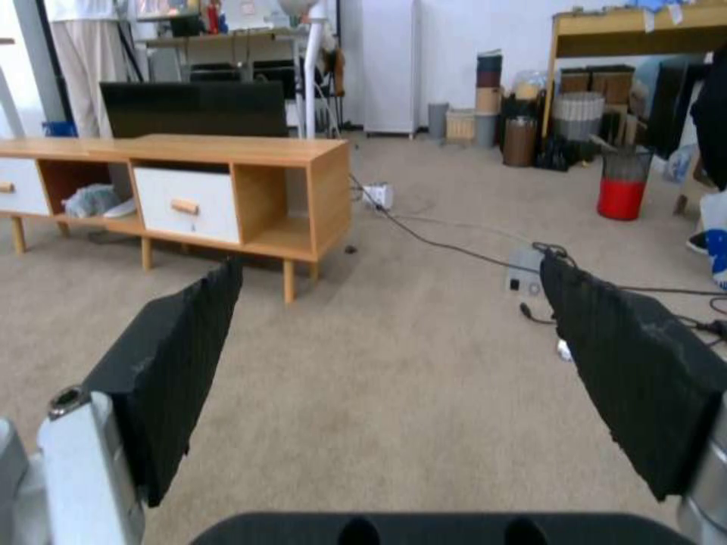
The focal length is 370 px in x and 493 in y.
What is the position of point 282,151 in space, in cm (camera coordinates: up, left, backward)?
(32.1, 28.7, -128.7)

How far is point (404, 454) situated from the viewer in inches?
31.84

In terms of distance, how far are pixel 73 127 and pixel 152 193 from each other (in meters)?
2.384

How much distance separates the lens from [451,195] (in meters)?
2.274

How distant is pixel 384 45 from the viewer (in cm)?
372.3

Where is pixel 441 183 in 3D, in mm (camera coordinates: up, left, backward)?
(456, -519, -2495)

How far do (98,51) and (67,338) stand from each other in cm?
152.0

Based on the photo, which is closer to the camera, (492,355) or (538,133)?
(492,355)

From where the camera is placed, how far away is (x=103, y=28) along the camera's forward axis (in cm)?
207.4

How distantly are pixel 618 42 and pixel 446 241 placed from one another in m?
1.977

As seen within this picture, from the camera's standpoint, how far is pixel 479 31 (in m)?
3.689

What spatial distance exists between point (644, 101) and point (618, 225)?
6.110 feet

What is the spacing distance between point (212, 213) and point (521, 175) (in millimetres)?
2114

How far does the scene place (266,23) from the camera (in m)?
2.426

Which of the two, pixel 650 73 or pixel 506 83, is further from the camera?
pixel 506 83

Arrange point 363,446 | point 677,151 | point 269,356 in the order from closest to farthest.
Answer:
point 363,446 → point 269,356 → point 677,151

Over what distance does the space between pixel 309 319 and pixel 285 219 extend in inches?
16.18

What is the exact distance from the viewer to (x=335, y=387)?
98.5 centimetres

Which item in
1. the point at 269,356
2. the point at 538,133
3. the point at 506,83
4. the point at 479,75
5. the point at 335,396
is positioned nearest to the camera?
the point at 335,396

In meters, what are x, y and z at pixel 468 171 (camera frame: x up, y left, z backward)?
(0.565, -0.768, -2.722)

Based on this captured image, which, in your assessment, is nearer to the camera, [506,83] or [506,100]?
[506,100]

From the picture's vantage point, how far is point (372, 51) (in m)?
3.766

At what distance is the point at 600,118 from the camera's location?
2.751 metres
